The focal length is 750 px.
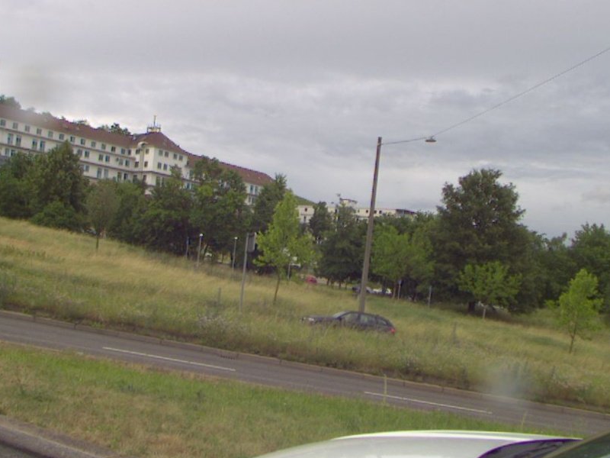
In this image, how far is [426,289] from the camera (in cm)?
7607

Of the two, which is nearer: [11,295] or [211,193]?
[11,295]

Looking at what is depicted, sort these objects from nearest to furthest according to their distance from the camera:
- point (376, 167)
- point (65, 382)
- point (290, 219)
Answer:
point (65, 382) → point (376, 167) → point (290, 219)

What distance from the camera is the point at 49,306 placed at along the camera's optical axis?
20561mm

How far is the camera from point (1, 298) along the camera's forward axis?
66.6 ft

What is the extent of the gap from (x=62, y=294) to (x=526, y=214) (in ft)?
207

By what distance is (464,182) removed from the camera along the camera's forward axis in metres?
80.8

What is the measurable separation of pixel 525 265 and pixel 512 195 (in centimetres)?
732

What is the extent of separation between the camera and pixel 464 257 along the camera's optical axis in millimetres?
76876

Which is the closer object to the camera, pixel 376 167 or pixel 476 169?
pixel 376 167

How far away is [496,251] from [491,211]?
4345mm

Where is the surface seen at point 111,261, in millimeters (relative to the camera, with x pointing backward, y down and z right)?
(-54466, 2265, -14187)

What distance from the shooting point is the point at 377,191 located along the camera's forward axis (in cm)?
4365

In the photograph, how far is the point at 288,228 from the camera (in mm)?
46003

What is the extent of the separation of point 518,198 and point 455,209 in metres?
6.92

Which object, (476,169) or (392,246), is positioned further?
(476,169)

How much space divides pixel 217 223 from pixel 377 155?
38.3 metres

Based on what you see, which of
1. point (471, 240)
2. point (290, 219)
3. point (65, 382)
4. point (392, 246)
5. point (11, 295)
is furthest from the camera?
point (471, 240)

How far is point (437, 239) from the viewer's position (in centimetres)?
7766

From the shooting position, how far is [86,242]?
7817 centimetres

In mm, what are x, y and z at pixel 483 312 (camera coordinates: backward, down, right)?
(-79343, 8446, 18502)

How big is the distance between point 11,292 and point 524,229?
6543cm

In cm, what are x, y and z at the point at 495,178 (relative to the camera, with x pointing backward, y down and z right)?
(-7858, -485, 1929)
